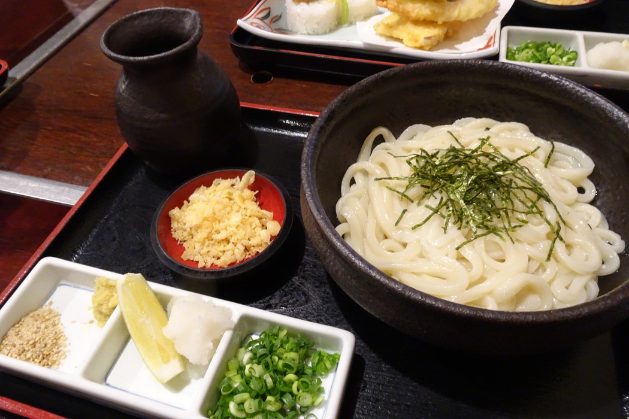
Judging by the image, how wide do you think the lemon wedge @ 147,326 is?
around 2.0 cm
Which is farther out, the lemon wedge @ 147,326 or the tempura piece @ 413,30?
the tempura piece
